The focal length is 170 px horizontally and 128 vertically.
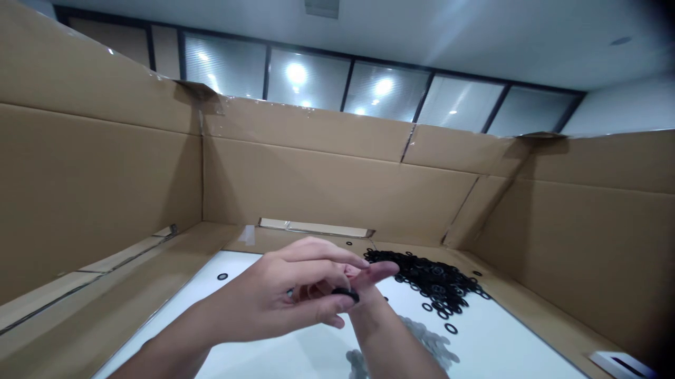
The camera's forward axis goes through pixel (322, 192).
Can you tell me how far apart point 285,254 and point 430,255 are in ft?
2.482

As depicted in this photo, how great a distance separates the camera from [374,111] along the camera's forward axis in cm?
264.9

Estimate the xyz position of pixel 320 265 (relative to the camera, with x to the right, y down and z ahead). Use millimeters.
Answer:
(-2, 81, 138)

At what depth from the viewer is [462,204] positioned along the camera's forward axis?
68.3 centimetres

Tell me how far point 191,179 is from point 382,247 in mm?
816

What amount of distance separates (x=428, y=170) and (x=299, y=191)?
503mm

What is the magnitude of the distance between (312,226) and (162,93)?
0.760m

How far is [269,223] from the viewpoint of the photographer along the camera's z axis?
0.749m

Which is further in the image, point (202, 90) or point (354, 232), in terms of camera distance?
point (354, 232)

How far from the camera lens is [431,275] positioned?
511mm

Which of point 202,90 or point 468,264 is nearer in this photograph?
point 202,90

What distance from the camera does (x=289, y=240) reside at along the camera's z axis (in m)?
0.651

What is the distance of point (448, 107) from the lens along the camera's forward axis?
10.135ft

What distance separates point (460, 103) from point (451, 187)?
3467 mm

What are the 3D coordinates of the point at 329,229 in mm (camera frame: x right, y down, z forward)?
(33, 229, 781)

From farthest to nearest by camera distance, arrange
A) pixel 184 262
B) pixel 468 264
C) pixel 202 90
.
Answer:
1. pixel 468 264
2. pixel 202 90
3. pixel 184 262

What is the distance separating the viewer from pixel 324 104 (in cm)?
234.6

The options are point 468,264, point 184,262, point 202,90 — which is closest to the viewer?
point 184,262

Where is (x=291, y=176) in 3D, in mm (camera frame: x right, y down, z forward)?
(-118, -83, 624)

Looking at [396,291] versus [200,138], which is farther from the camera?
[200,138]

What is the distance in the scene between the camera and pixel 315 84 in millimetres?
2273

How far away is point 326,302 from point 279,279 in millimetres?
46

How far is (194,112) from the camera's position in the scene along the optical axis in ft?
1.782
